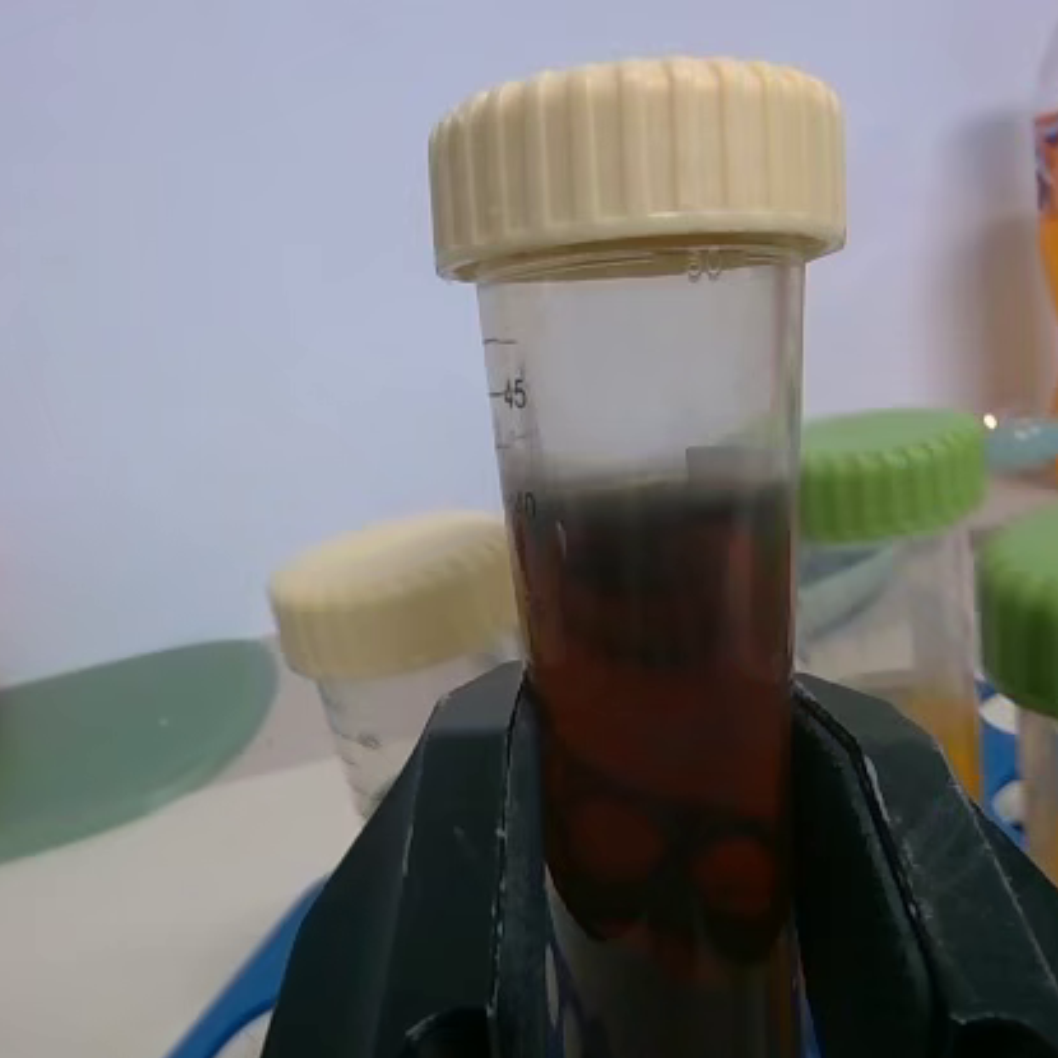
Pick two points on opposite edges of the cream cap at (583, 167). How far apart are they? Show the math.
Physical size ≈ 3.1 cm
Endpoints: (433, 177), (842, 150)
Apparent size = √((842 − 433)² + (177 − 150)²) = 410 px
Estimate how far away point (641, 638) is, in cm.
7.9
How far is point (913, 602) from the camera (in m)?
0.149
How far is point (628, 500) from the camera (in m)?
0.077
